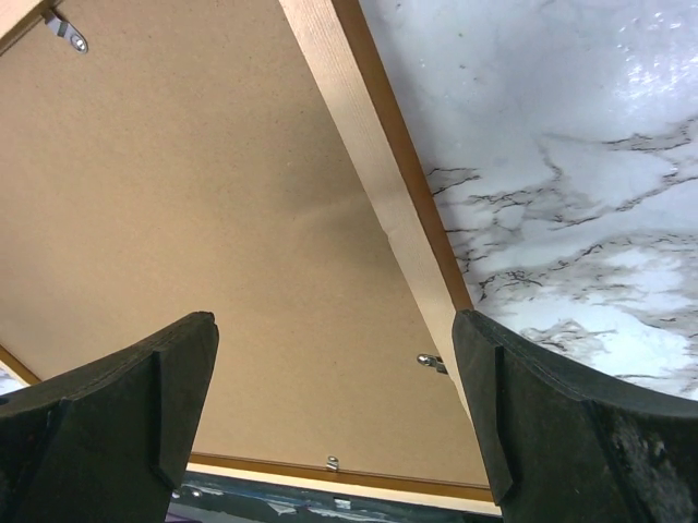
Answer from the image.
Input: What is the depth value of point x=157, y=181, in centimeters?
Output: 18.3 cm
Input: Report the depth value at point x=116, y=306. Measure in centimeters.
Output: 26.7 cm
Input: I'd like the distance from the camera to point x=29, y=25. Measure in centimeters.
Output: 16.9 cm
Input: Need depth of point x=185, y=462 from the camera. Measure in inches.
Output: 4.8 in
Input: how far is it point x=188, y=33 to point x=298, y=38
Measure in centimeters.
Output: 4.7 cm
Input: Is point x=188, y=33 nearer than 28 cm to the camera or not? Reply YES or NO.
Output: YES
